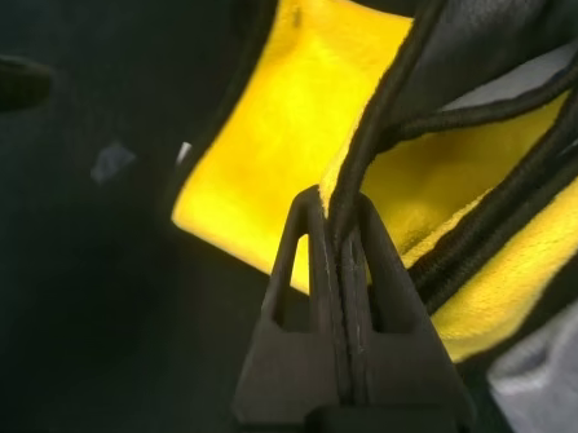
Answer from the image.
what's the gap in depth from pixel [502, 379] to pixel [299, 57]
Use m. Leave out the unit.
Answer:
0.040
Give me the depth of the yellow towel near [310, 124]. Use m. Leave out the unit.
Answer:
0.233
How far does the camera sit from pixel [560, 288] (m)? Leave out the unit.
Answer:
0.203
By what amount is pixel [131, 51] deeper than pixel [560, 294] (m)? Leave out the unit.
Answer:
0.056
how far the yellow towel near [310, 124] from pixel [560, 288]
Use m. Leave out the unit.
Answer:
0.152
